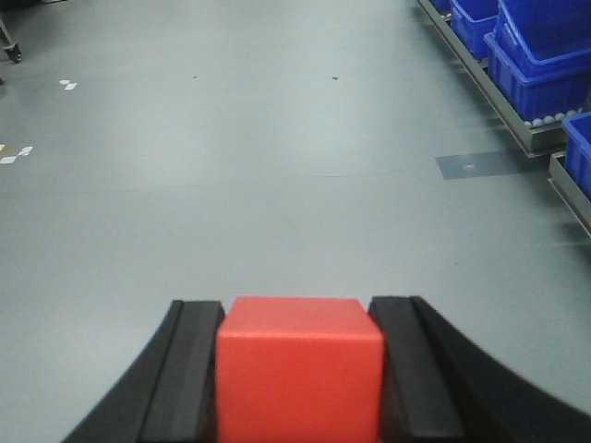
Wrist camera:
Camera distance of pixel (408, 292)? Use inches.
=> approx. 49.5 inches
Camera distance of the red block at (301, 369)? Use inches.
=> approx. 3.7 inches
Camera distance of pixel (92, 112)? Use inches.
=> approx. 86.0 inches
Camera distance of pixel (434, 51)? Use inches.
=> approx. 89.5 inches
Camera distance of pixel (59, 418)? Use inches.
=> approx. 43.7 inches
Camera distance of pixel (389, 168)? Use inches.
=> approx. 65.4 inches
